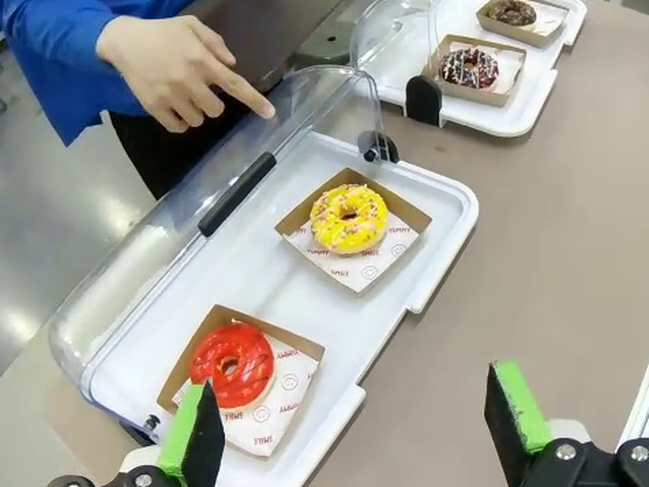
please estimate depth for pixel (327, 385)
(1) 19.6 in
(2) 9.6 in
(1)
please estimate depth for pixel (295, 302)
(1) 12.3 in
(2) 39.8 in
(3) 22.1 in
(3)
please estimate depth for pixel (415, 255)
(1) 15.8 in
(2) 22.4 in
(2)
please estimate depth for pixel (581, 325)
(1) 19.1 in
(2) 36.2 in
(1)
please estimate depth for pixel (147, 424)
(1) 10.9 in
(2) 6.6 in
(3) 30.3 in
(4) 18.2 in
(4)
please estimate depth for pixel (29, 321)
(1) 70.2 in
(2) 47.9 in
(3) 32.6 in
(1)
